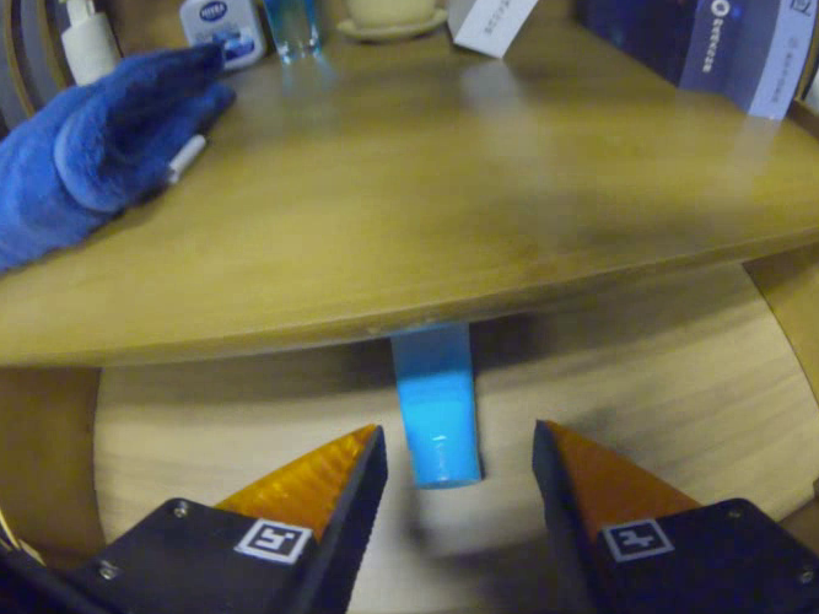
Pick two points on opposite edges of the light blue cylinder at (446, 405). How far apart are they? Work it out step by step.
Physical size ~ 3.5 cm
Edge pixels: (400, 410), (476, 403)
Size in pixels = sqrt((476 - 400)**2 + (410 - 403)**2) = 76 px
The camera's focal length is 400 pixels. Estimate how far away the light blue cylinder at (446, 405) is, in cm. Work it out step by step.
Depth = focal length * physical size / size in pixels = 400 * 3.5 / 76 = 18.4 cm
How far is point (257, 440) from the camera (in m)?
0.18
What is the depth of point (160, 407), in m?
0.18
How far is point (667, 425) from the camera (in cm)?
18.0
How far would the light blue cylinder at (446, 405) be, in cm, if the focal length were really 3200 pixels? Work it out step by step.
Depth = focal length * physical size / size in pixels = 3200 * 3.5 / 76 = 147.4 cm
